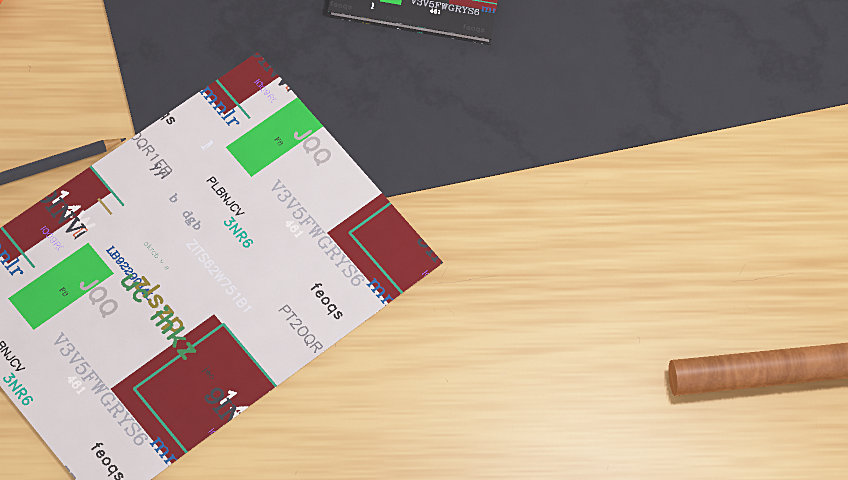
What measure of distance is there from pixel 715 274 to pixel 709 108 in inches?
5.15

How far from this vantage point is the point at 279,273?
1.728 metres

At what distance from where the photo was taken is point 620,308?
1.743 meters

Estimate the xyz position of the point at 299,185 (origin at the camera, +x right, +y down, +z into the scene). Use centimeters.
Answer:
(-8.8, -3.9, 175.6)

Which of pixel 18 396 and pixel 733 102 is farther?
pixel 733 102

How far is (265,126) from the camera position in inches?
69.79

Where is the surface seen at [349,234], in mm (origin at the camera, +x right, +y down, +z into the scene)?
(-52, -4, 1745)

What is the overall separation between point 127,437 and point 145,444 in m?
0.013

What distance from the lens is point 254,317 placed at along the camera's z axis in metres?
1.713

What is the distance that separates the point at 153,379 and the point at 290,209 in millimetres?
159

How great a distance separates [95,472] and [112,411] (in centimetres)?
4.5

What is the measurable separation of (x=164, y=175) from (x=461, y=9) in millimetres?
253

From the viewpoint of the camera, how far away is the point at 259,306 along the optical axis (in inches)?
67.59

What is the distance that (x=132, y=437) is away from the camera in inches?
65.77

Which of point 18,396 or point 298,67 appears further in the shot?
point 298,67

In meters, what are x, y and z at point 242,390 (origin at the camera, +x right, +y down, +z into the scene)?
(-0.124, 0.103, 1.691)

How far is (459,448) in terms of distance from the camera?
1.691m

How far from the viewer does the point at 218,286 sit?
172.0 centimetres

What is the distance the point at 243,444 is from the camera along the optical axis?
1678 millimetres

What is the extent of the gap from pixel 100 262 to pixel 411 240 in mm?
218
